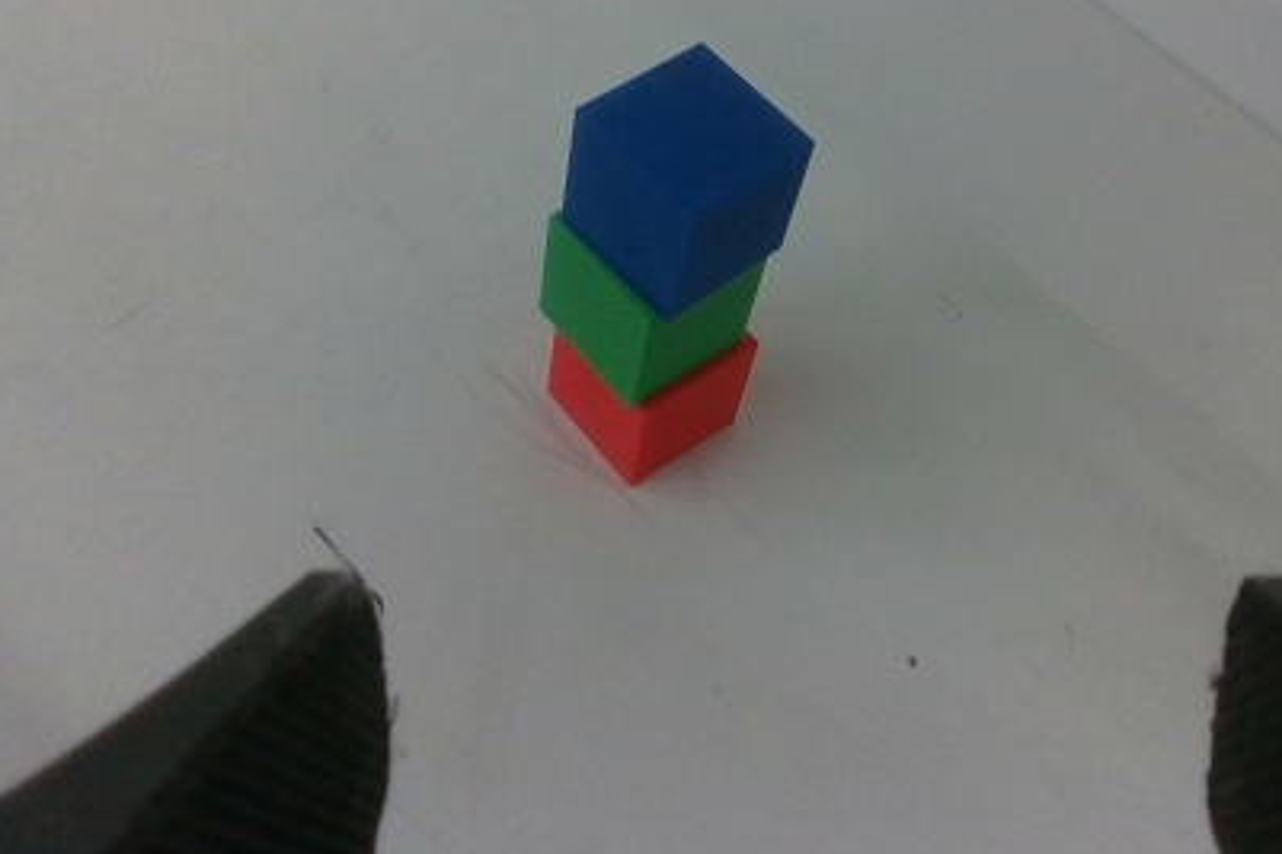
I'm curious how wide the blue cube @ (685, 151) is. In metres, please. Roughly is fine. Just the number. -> 0.07
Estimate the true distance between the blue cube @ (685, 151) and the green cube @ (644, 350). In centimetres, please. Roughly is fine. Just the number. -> 7
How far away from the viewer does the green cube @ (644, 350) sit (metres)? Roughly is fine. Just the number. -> 0.45
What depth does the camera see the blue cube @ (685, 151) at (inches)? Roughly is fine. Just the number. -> 16
